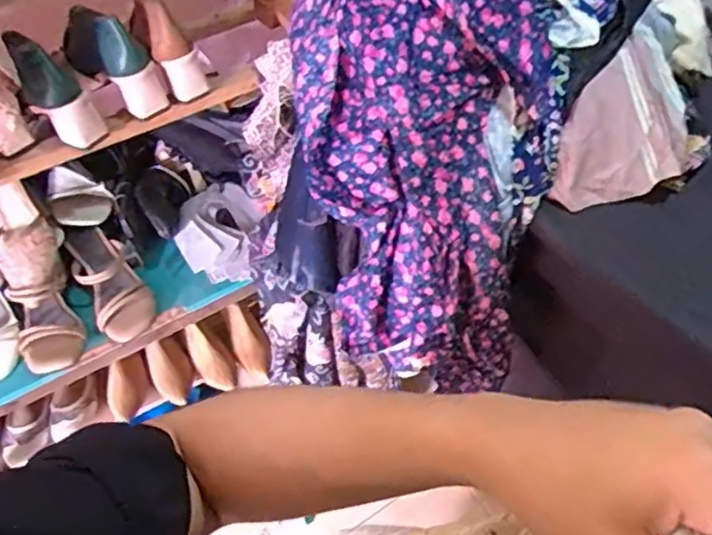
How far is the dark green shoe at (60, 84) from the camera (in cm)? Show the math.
Edges: (2, 33), (100, 139)
Real span across the view ≈ 18.3 cm
Span in pixels = √((100 − 2)² + (139 − 33)²) = 144 px
Focal length ≈ 650 px
Depth = focal length × real span ÷ span in pixels = 650 × 18.3 ÷ 144 = 82.6 cm
